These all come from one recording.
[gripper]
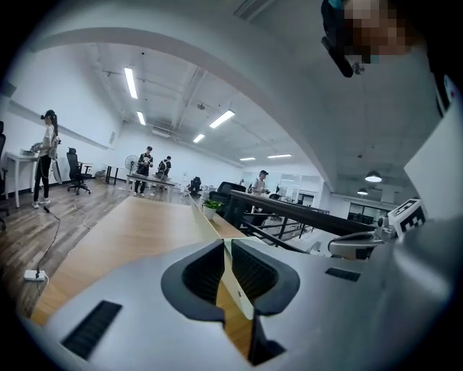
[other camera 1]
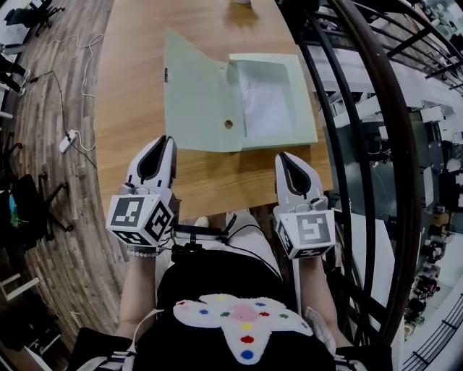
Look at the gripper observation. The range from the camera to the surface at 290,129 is 156.0cm.
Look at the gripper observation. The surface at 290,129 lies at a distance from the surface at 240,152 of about 491.3cm.
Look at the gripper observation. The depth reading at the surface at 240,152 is 635.1cm.
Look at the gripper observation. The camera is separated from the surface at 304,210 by 52.9cm.
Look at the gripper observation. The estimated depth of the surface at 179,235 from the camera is 49.9cm.
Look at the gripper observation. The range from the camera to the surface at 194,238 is 51.5cm.
